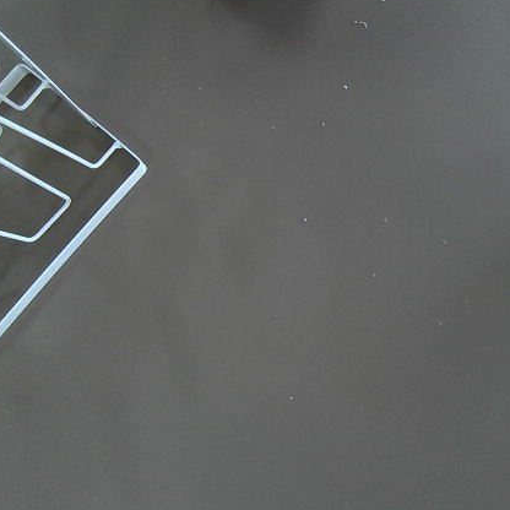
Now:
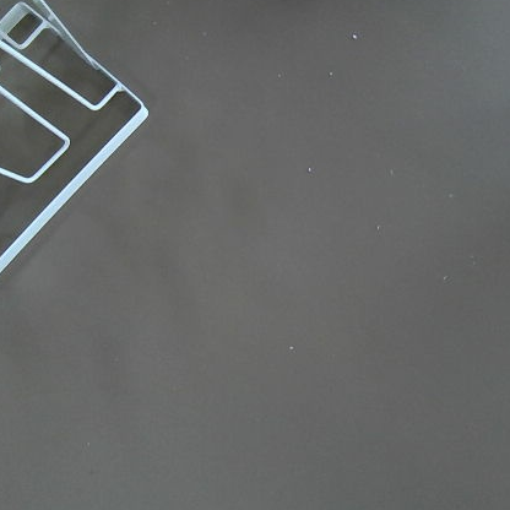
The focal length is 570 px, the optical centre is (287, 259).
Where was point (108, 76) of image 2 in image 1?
[106, 134]
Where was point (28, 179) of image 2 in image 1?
[30, 239]
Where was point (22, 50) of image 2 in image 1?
[21, 113]
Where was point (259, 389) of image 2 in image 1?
[262, 440]
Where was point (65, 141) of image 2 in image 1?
[66, 200]
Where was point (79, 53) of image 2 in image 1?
[76, 113]
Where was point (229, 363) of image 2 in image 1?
[232, 415]
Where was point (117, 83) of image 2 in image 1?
[115, 141]
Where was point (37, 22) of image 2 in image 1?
[37, 82]
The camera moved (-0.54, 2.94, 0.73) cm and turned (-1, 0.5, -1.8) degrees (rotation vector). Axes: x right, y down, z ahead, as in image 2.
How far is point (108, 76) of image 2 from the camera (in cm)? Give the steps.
In image 1: (106, 134)
Lens distortion: small
Corrected for the turn = (106, 134) rotated by (1, -0.5, 1.8) degrees = (104, 117)
Shift in y = 117 - 76 = 41 px
Pixels from centre = 117 - 259 = -142 px
Depth = (focal length * move down - pixels from centre * move ahead) / shift = (570 * 2.94 - (-142) * 0.73) / 41 = (1675.8 - (-103.66)) / 41 = 1779.46 / 41 = 43.4 cm
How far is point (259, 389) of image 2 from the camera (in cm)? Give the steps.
In image 1: (262, 440)
Lens distortion: small
Corrected for the turn = (262, 440) rotated by (1, -0.5, 1.8) degrees = (252, 428)
Shift in y = 428 - 389 = 39 px
Pixels from centre = 428 - 259 = 169 px
Depth = (focal length * move down - pixels from centre * move ahead) / shift = (570 * 2.94 - 169 * 0.73) / 39 = (1675.8 - 123.37) / 39 = 1552.43 / 39 = 39.8 cm
